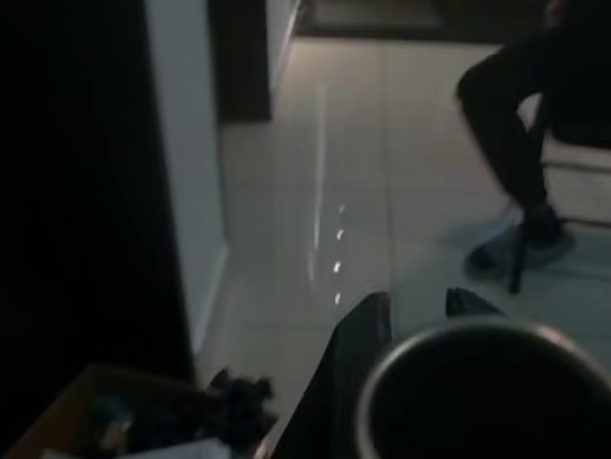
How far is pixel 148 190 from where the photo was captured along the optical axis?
88.8 cm

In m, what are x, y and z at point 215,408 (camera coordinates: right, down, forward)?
(-0.108, 0.216, 0.853)

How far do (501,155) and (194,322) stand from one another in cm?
60.4

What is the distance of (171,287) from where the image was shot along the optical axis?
974mm

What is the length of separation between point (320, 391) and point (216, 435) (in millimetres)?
771

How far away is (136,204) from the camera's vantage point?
0.894 m

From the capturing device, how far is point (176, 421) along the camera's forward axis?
87.2cm

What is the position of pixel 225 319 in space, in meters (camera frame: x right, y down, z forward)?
(-0.139, 0.158, 1.248)

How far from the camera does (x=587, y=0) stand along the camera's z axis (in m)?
1.058

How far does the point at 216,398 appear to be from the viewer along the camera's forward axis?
854mm

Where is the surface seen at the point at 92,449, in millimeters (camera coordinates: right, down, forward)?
(-273, 282, 919)

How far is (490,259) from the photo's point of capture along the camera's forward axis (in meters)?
1.336

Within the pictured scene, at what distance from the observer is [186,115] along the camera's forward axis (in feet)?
3.329

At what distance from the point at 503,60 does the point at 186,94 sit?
0.531m

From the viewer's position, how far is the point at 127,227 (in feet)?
2.996
